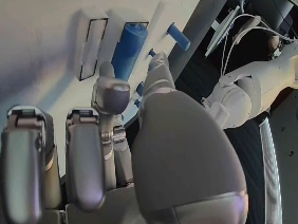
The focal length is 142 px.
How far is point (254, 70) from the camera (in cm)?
30.9
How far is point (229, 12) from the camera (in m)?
1.24
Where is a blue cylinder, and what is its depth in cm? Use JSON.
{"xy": [129, 50], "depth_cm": 13.9}
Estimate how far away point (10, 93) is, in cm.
8.7
